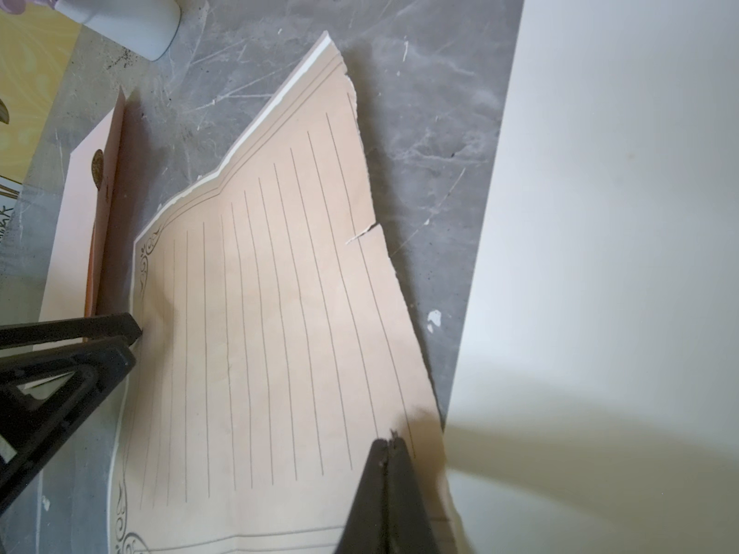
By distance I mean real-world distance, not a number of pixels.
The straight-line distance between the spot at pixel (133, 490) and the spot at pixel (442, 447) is 6.7 in.
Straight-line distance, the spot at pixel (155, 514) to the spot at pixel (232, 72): 9.1 in.
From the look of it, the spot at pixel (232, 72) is 7.9 in from the camera.
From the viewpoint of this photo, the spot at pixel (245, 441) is 5.1 in away.
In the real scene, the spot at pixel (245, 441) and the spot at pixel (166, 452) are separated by 2.2 in, point to point.
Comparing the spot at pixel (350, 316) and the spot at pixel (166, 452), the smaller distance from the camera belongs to the spot at pixel (350, 316).
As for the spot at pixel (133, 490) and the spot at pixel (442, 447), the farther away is the spot at pixel (133, 490).
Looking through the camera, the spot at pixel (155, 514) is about 6.0 in away.
